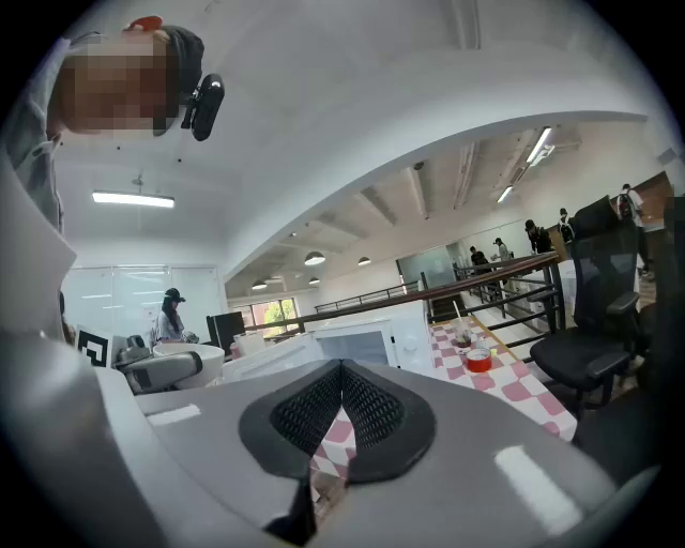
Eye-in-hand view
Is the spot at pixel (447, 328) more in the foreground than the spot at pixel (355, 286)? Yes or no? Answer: yes
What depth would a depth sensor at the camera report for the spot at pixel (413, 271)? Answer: 5.17 m.
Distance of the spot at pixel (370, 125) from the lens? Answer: Looks like 1.32 m.
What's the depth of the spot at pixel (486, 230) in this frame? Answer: I'd estimate 3.92 m.
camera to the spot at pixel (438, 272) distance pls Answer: About 4.77 m.
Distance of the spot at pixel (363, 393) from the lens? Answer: It's roughly 0.08 m from the lens.
